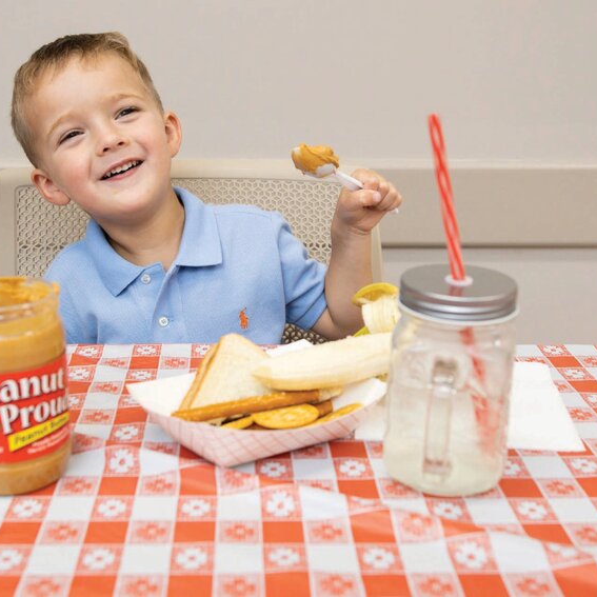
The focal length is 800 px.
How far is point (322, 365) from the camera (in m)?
0.752
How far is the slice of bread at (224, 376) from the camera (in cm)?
77.0
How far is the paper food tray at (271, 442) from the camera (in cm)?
70.4
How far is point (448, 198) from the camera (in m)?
0.608
